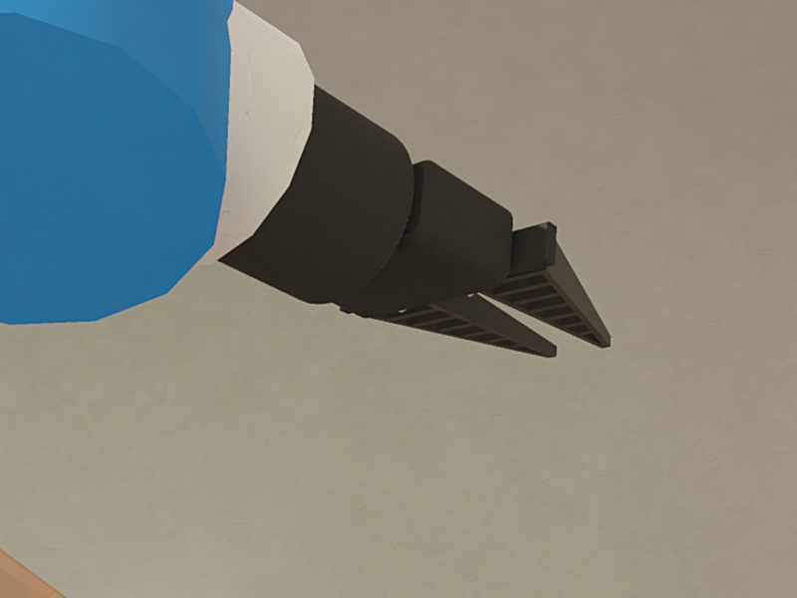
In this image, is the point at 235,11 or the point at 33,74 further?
the point at 235,11

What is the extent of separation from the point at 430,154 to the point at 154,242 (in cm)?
203.7

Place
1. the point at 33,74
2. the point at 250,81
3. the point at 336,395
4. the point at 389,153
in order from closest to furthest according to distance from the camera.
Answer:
the point at 33,74 → the point at 250,81 → the point at 389,153 → the point at 336,395

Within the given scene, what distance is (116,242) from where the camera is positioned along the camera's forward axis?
0.344 metres

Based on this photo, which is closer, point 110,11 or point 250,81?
point 110,11

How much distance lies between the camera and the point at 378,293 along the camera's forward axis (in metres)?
0.474

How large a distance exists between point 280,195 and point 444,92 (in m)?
2.140

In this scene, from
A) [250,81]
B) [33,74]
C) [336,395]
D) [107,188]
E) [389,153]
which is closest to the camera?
[33,74]

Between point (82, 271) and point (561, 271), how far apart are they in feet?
0.637

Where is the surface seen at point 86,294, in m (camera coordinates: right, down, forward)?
(-0.088, -0.001, 0.359)

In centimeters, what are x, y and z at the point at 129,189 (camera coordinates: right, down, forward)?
(-7.0, -2.8, 33.0)

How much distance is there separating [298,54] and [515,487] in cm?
153.2

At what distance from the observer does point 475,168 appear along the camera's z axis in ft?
7.674

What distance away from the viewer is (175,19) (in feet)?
1.067

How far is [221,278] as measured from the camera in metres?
2.142

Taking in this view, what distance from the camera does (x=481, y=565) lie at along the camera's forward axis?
1.785 meters

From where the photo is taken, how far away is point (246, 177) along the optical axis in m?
0.374

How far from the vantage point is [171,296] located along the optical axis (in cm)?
211.3

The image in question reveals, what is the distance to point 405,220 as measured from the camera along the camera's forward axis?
0.427m

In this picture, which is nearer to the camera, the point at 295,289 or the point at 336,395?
the point at 295,289

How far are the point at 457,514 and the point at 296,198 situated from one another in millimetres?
1489

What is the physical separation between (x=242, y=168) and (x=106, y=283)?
5.2 cm

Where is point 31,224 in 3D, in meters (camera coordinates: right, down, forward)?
(-0.098, -0.020, 0.337)
